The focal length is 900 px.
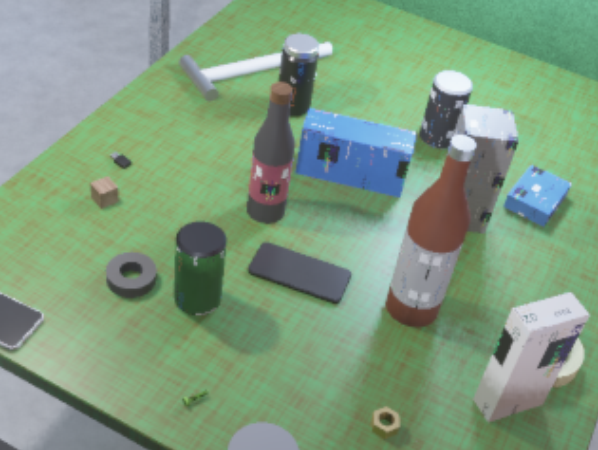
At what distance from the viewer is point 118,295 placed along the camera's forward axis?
1.230 meters

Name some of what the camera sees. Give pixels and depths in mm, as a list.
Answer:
- box (530, 356): 1071 mm
- can (200, 268): 1154 mm

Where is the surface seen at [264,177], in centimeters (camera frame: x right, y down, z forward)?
(-5.0, -6.9, 130.5)

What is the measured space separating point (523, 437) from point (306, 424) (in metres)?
0.277

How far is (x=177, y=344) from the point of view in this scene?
1184 millimetres

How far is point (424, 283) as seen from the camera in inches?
46.96

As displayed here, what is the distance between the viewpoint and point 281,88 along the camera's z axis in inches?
48.44

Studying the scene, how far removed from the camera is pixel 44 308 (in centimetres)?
120.0

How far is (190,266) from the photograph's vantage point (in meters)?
1.153

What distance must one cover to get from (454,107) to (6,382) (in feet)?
3.671

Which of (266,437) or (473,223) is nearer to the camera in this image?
(266,437)

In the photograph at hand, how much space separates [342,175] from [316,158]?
0.052m

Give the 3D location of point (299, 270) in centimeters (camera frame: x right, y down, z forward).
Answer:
(0.0, 6.6, 129.5)

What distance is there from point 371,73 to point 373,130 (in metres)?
0.311

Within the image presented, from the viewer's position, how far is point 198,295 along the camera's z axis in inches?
46.83

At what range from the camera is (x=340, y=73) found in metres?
1.684
